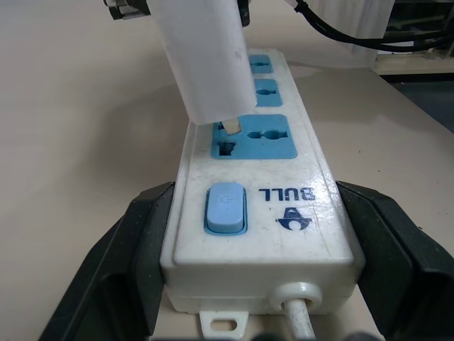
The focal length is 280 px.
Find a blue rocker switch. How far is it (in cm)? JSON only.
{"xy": [225, 207], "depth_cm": 8.4}
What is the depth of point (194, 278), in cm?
7.8
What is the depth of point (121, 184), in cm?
13.6
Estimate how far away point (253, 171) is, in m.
0.100
